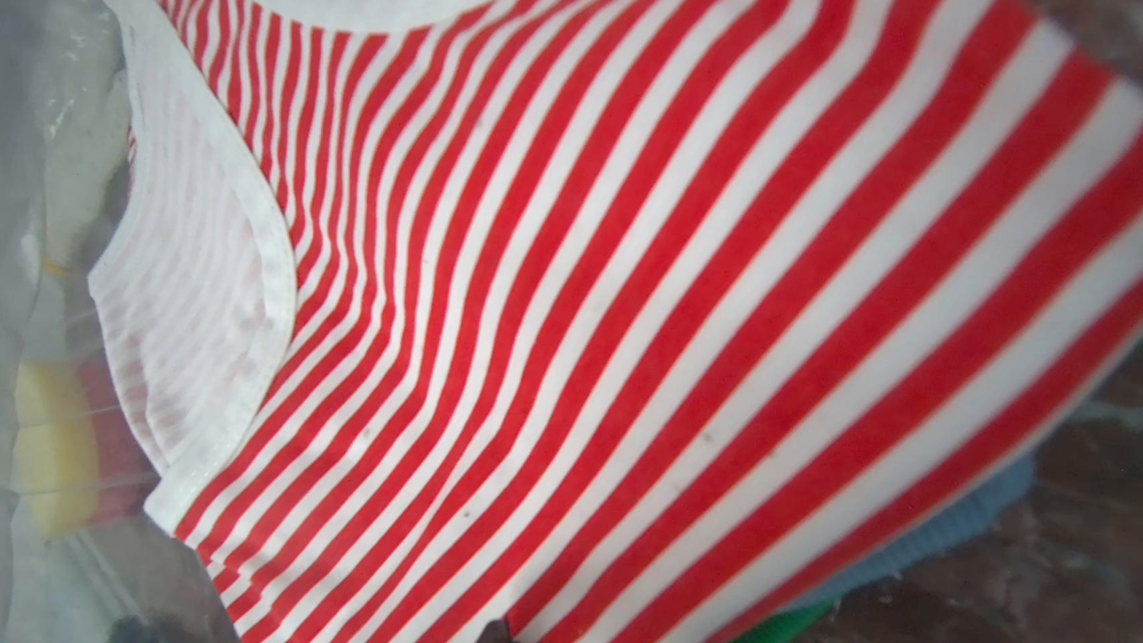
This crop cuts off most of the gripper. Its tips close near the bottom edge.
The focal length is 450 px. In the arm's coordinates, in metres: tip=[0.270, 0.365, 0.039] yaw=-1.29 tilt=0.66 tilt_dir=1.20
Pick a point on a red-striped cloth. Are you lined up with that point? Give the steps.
Red-striped cloth: pixel (594, 287)
Going straight down, the gripper lands at: (580, 640)
Offset right in the image ≈ 0.007 m
Offset up in the image ≈ 0.068 m
Image right, in the arm's axes = (cos(yaw), sin(yaw)) = (cos(-1.29), sin(-1.29)) = (0.277, -0.961)
Image up, in the arm's axes = (-sin(yaw), cos(yaw)) = (0.961, 0.277)
Move = offset right × image right + offset up × image up = 0.007 × (0.277, -0.961) + 0.068 × (0.961, 0.277) = (0.067, 0.012) m
New position = tip + move = (0.270, 0.365) + (0.067, 0.012) = (0.337, 0.377) m
Distance to move = √(0.067² + 0.012²) = 0.068 m
Lined up (within 0.02 m)? 0.068 ≥ 0.02, so no
